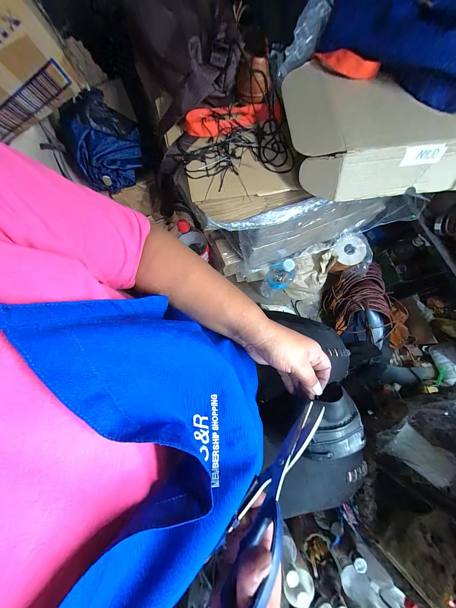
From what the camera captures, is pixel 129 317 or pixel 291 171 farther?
pixel 291 171

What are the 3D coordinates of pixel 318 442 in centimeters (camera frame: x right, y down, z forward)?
(11.8, 18.0, 27.8)

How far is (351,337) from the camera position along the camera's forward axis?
0.745 metres

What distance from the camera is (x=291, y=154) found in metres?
0.395

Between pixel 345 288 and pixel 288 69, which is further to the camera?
pixel 345 288

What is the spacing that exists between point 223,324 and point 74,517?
196 mm

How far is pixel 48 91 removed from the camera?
1.057 feet

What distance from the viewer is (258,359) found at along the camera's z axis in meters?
0.289

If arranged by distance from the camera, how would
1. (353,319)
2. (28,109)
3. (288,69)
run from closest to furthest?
1. (28,109)
2. (288,69)
3. (353,319)

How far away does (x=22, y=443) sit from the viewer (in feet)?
0.394

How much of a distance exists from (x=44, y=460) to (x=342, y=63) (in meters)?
0.573

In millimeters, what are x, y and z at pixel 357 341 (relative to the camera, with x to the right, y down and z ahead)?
(454, 131, 745)

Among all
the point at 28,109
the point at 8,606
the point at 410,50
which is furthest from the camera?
the point at 28,109

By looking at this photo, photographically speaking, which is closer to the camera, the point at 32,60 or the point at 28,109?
the point at 32,60

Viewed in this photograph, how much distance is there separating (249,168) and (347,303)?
1.846 feet

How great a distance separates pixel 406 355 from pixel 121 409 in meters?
0.952

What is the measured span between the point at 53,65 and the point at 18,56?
1.52 inches

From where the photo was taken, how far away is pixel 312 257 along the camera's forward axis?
704 millimetres

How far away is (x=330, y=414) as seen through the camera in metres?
0.269

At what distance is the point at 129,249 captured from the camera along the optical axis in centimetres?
23.9

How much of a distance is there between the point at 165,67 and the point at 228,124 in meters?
0.144

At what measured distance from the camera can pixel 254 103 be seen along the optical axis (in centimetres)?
39.2

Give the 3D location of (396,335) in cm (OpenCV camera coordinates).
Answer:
(56.7, 10.5, 71.6)
